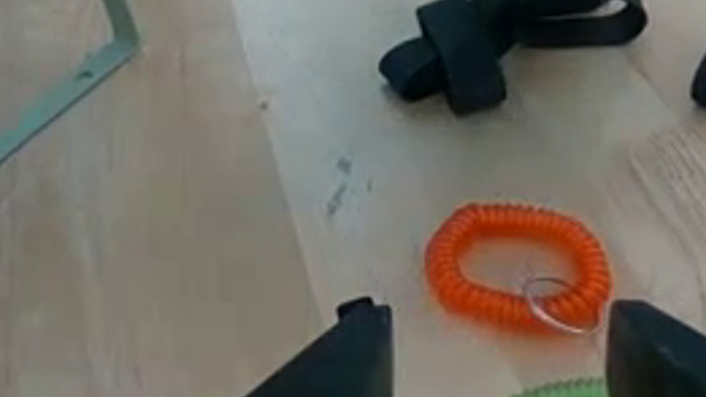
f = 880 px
Quick one: depth of the spot at (20, 301)? Roughly is fine.
Answer: 11 inches
What's the depth to the spot at (569, 9)? Roughly is fine.
Answer: 13 inches
Does the spot at (377, 22) or the spot at (693, 95) sit farther from the camera?
Answer: The spot at (377, 22)
how far is the spot at (266, 168) from the spot at (20, 301) in real life
Roughly is fine.
Answer: 4 inches
Which is nearer to the camera, would you say: the spot at (396, 58) or the spot at (434, 349)?
Answer: The spot at (434, 349)
Depth reading at the spot at (266, 168)? Roughly is fine.
Answer: 12 inches
distance the spot at (377, 22) and the spot at (396, 58)
Roughly is fine.
Answer: 2 inches
what is distance between the spot at (434, 349) and the spot at (569, 9)
Roughly is fine.
Answer: 6 inches
